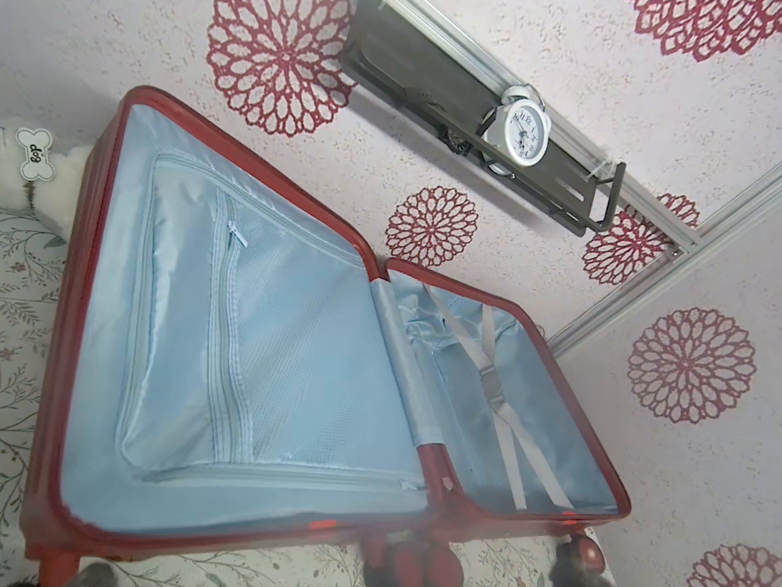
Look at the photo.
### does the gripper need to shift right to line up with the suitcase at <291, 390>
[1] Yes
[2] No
[2]

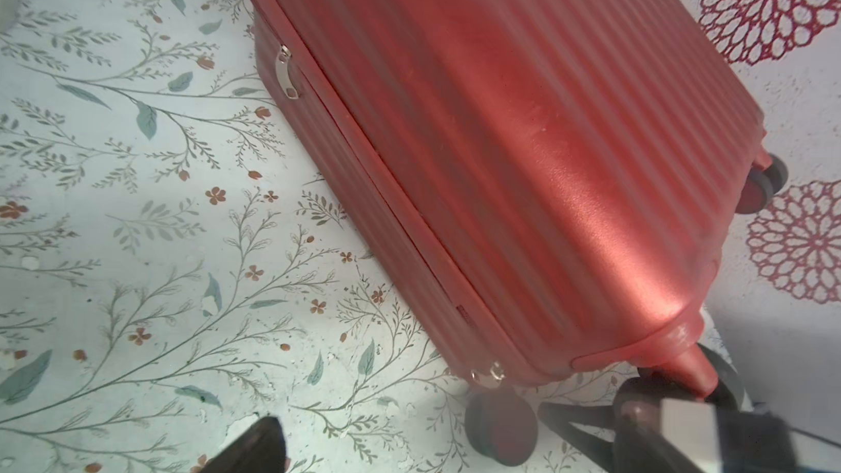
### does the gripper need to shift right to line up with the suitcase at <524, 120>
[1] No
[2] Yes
[2]

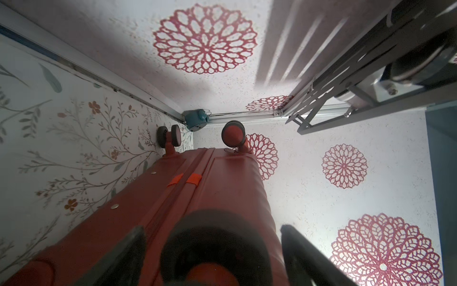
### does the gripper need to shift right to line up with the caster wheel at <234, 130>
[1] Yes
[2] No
[1]

